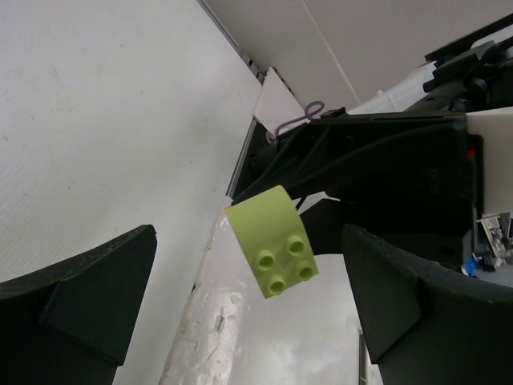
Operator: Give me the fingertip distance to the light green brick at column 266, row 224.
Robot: 10 mm
